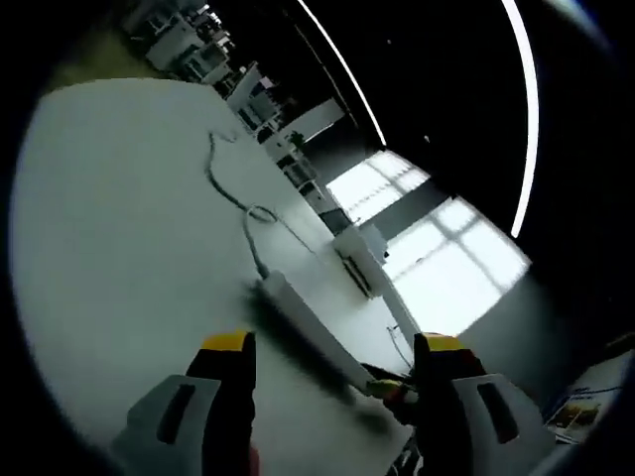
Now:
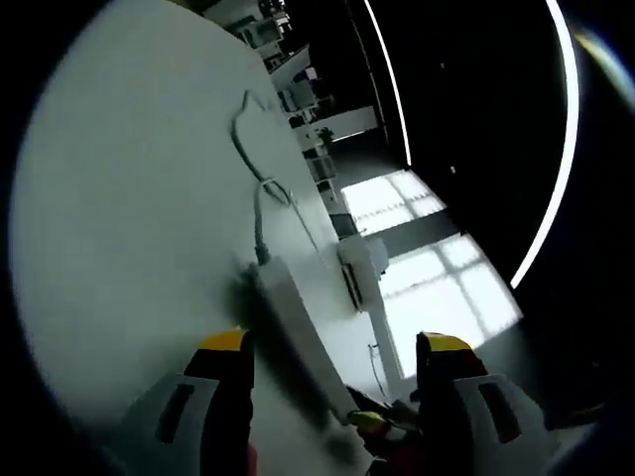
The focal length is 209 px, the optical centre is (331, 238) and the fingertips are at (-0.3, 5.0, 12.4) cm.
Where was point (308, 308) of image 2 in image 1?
[314, 306]
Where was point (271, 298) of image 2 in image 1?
[279, 305]
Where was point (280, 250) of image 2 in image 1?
[278, 263]
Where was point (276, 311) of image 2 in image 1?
[286, 314]
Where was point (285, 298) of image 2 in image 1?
[290, 303]
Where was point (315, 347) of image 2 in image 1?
[327, 339]
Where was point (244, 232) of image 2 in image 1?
[241, 255]
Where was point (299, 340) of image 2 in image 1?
[311, 334]
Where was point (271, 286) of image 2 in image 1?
[276, 295]
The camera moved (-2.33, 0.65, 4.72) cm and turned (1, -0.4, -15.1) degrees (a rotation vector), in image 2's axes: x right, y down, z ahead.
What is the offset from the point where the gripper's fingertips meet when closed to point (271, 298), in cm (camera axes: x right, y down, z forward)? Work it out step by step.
Match in image 1: (279, 305)
Lens distortion: small
Corrected for the turn = (279, 305) rotated by (-1, 0.4, 15.1) degrees = (264, 293)
Disparity in x = 264 - 271 = -7 px, too small to triangulate
Depth by eye ~ 15.6 cm
Right of the camera ~ -4.8 cm
Down from the camera ~ 4.8 cm
From the fingertips = (right, down, depth) - fingertips = (-4.8, 4.8, 15.6) - (-0.3, 5.0, 12.4) = (-4.5, -0.2, 3.2) cm
If I closed now, would that point be between the fingertips? no
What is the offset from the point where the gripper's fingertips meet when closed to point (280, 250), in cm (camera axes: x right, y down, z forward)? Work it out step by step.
Match in image 1: (278, 263)
Lens distortion: small
Corrected for the turn = (278, 263) rotated by (-1, 0.4, 15.1) degrees = (274, 252)
Disparity in x = 274 - 280 = -6 px, too small to triangulate
Depth by eye ~ 29.1 cm
Right of the camera ~ -7.3 cm
Down from the camera ~ 1.7 cm
From the fingertips = (right, down, depth) - fingertips = (-7.3, 1.7, 29.1) - (-0.3, 5.0, 12.4) = (-7.0, -3.3, 16.7) cm
If I closed now, would that point be between the fingertips? no
